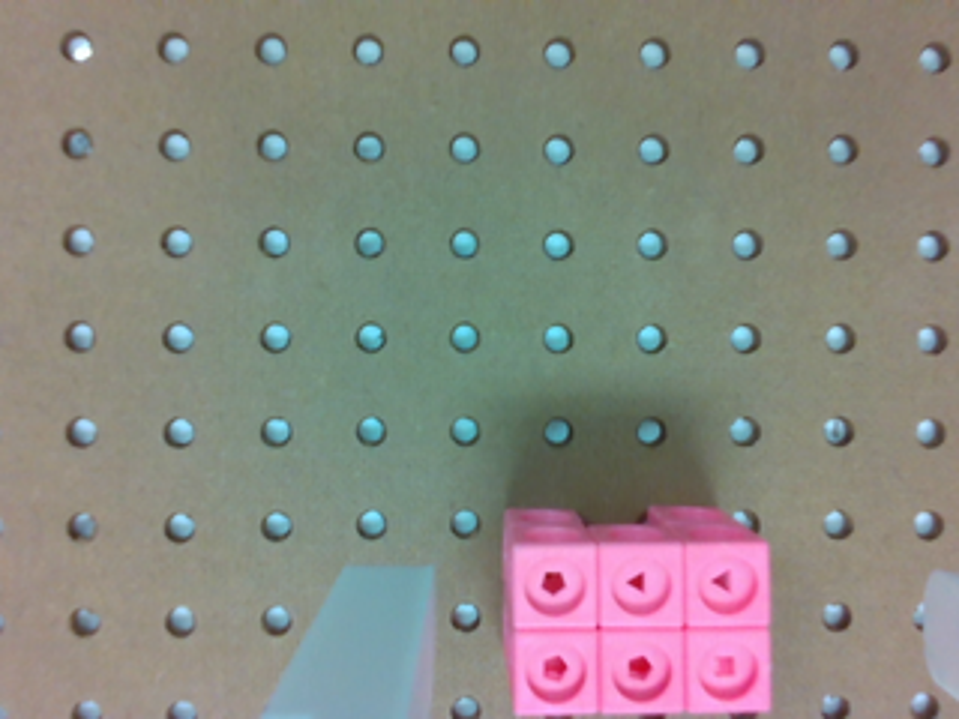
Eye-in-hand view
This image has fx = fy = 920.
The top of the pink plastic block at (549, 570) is 40 millimetres above the table.
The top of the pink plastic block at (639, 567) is 40 millimetres above the table.
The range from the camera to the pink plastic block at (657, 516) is 230 millimetres.
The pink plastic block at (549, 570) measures 19 millimetres across.
